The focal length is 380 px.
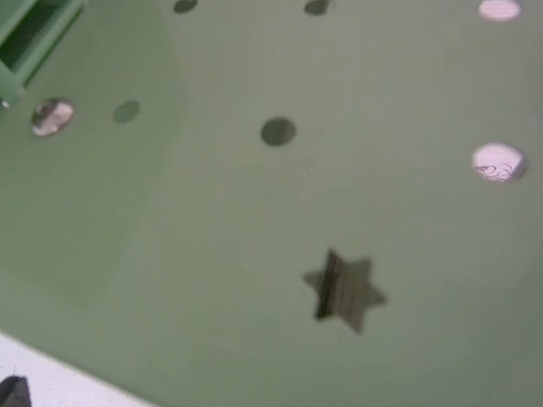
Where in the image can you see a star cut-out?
[343,292]

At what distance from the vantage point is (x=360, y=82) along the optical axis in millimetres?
78

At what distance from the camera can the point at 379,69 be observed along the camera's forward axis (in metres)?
0.079

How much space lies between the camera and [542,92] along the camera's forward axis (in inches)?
2.81

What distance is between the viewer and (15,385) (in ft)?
0.273

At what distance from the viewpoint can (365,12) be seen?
0.283 feet

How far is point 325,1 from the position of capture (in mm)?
89

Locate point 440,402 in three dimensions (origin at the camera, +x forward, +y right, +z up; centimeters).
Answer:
(5.9, 2.3, -2.6)

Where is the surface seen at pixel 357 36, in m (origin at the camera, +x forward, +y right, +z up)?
(0.083, 0.018, 0.034)

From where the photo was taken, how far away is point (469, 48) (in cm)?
7.8

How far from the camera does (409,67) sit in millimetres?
78
